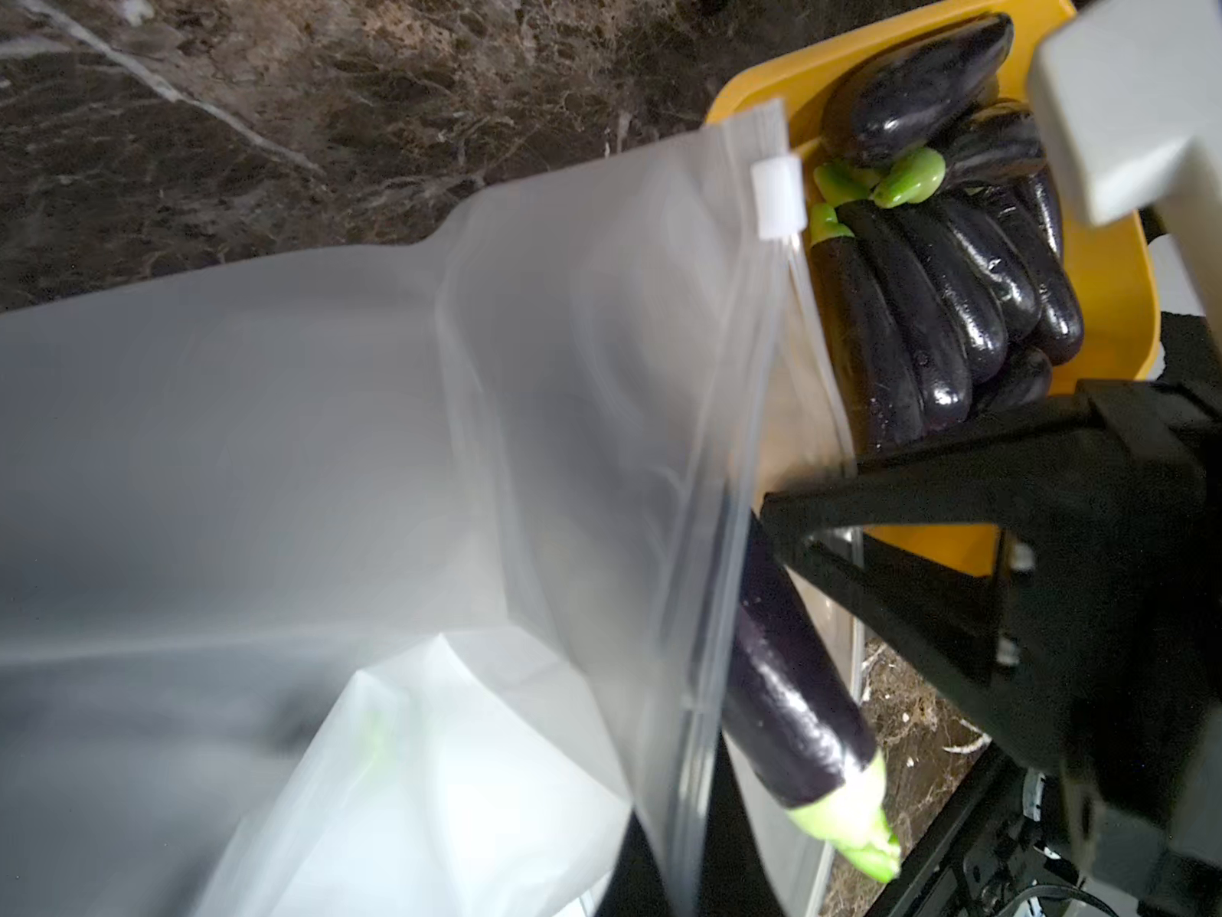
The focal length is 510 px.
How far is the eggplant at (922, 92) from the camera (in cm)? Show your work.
Real span ≈ 4.5 cm
Edge pixels: (896, 48), (944, 127)
Span in pixels = √((944 − 896)² + (127 − 48)²) = 92 px
Depth = focal length × real span ÷ span in pixels = 510 × 4.5 ÷ 92 = 24.9 cm
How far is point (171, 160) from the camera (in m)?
0.169
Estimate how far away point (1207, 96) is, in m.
0.067
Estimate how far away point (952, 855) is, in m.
0.337
